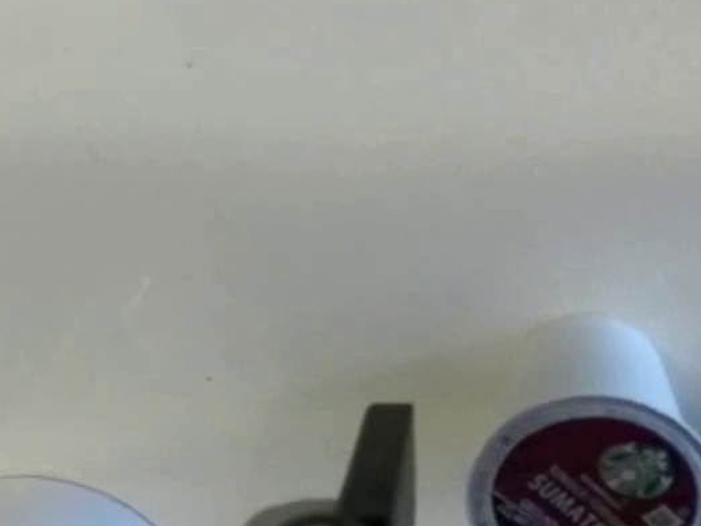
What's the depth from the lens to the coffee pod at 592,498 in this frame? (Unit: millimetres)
186

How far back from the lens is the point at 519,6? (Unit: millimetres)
195

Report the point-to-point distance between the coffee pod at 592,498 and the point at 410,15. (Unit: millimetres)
102

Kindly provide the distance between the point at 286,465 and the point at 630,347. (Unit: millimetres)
94

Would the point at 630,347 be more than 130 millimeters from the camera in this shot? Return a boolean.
True

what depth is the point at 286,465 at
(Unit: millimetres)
251

